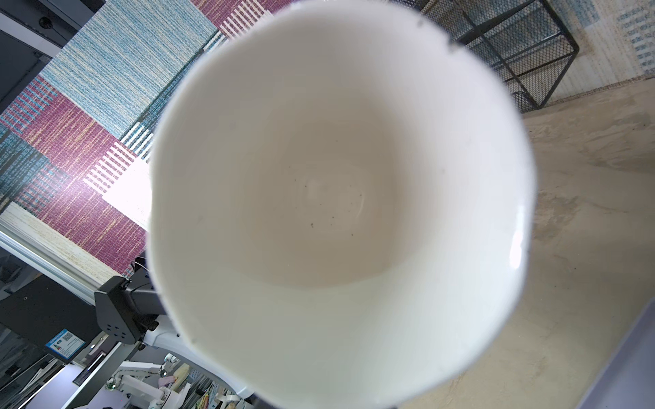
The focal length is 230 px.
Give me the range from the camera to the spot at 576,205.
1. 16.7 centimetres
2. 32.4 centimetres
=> 2
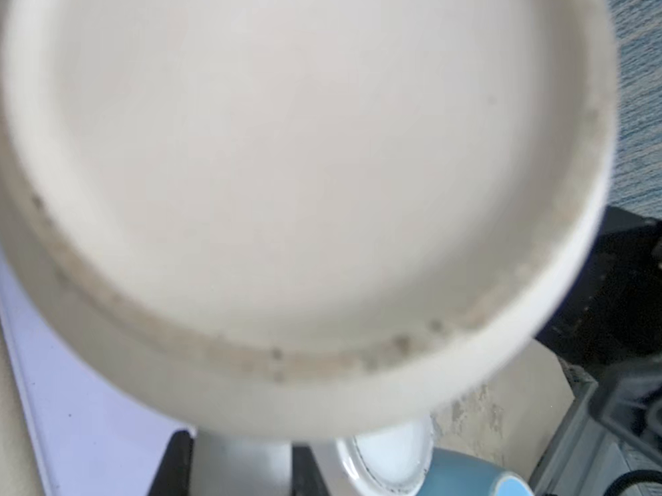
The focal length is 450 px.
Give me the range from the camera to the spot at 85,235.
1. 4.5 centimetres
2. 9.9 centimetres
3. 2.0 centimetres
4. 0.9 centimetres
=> 1
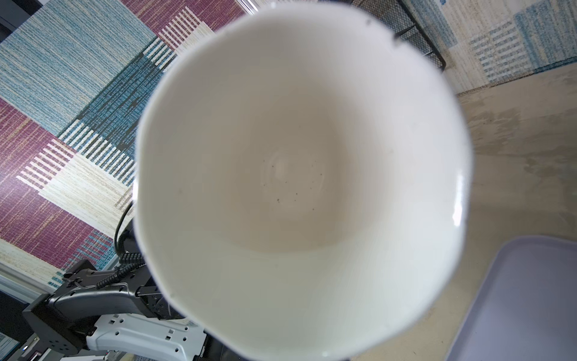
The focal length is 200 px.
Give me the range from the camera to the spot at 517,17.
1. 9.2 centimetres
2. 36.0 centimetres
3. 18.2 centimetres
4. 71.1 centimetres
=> 2
